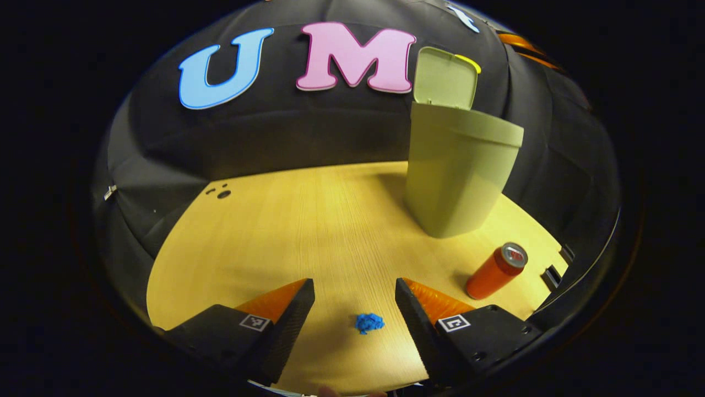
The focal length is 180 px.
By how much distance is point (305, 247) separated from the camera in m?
0.319

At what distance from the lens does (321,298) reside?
229mm

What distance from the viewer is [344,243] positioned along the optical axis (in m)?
0.330

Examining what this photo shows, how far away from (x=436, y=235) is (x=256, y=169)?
603mm

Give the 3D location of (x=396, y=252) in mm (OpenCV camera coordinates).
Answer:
(82, 103, 312)

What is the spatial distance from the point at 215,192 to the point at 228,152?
0.167 m

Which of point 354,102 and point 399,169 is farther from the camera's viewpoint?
point 399,169

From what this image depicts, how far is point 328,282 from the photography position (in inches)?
10.09

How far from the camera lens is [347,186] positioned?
0.516 m

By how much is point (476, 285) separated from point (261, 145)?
672 mm

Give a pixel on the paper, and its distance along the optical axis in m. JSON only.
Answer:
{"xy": [369, 322], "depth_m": 0.181}

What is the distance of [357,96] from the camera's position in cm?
44.2

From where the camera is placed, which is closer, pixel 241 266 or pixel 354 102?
pixel 241 266

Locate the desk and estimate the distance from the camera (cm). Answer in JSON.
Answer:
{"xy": [308, 220], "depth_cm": 38.5}

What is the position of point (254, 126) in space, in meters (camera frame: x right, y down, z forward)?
(-0.301, -0.266, 0.429)

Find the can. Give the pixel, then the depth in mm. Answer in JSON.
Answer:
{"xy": [495, 272], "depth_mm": 163}

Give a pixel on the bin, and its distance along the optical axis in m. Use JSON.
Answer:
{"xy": [460, 176], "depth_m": 0.262}

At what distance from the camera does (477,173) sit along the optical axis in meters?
0.246

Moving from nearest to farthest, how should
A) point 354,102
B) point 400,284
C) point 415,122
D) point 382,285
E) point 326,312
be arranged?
point 400,284
point 326,312
point 382,285
point 415,122
point 354,102

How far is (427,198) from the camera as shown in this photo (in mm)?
342

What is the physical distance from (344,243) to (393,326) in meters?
0.195
